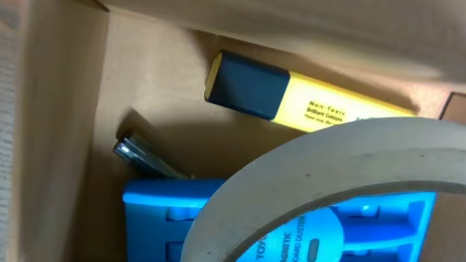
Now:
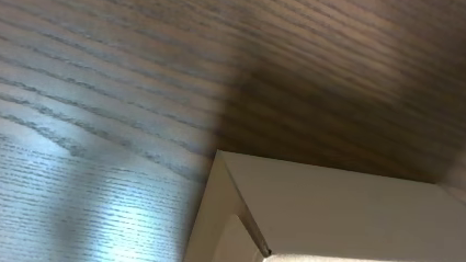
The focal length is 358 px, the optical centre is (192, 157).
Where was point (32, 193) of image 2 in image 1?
out of view
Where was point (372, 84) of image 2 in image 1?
out of view
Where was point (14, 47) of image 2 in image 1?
out of view
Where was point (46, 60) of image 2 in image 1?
out of view
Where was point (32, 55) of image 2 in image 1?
out of view
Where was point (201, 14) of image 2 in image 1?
out of view
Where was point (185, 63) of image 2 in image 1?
out of view
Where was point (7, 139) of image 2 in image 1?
out of view
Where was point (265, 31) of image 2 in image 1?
out of view
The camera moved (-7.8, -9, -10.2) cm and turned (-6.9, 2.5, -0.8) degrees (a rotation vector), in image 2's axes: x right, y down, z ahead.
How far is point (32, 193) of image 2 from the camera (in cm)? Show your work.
Same point in image 1: out of view, so can't triangulate
Depth: about 23.3 cm
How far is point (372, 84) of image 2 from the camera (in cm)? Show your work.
Same point in image 1: out of view, so can't triangulate
Depth: about 23.5 cm
